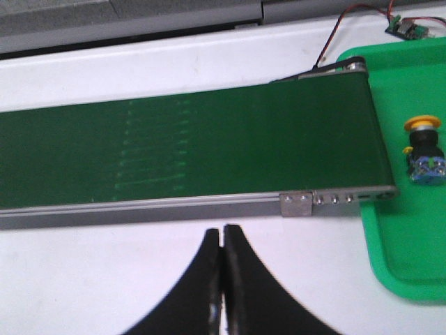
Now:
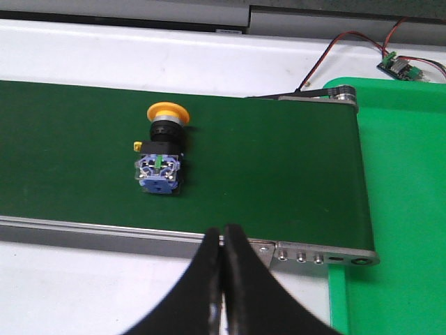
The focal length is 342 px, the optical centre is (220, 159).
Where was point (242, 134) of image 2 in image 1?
[272, 112]
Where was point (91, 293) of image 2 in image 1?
[176, 253]
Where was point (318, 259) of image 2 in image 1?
[349, 199]
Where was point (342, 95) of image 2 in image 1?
[353, 65]
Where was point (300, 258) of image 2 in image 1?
[334, 200]
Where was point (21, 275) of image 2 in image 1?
[121, 248]
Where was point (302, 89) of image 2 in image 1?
[318, 65]
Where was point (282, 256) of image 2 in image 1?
[319, 201]
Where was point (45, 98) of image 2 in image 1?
[113, 111]
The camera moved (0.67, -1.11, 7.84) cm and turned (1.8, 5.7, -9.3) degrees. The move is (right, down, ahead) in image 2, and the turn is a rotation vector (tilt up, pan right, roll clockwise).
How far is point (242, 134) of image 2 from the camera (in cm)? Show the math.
Match in image 1: (272, 112)
Lens distortion: small
With the camera's turn undone = (272, 112) rotated by (-1.8, -5.7, 9.3) degrees = (244, 129)
Shift in y = 129 - 134 = -5 px, too small to triangulate
Estimated depth ≈ 32.6 cm
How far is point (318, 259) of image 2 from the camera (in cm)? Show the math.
Match in image 1: (349, 199)
Lens distortion: small
With the camera's turn undone = (349, 199) rotated by (-1.8, -5.7, 9.3) degrees = (303, 226)
Shift in y = 226 - 259 = -33 px
Pixels from centre = 226 - 159 = 67 px
Depth = (focal length × move down - pixels from centre × move ahead) / shift = (342 × (-1.11) - 67 × 7.84) / (-33) = (-379.62 - 525.28) / (-33) = -904.9 / (-33) = 27.4 cm
